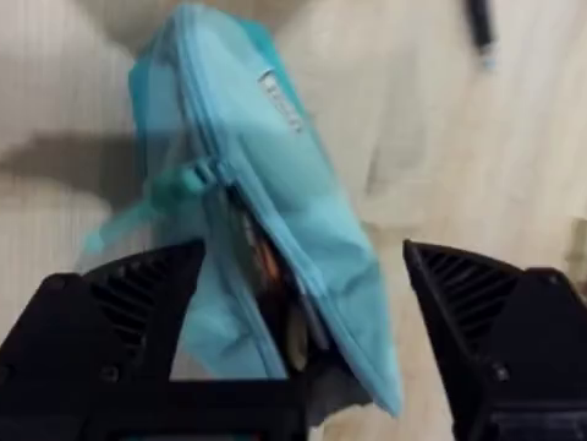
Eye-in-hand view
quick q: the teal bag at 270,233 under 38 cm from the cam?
yes
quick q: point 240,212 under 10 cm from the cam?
no
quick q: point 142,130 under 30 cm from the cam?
yes
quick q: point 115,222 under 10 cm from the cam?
no
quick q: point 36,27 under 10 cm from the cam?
no
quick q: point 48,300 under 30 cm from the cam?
yes
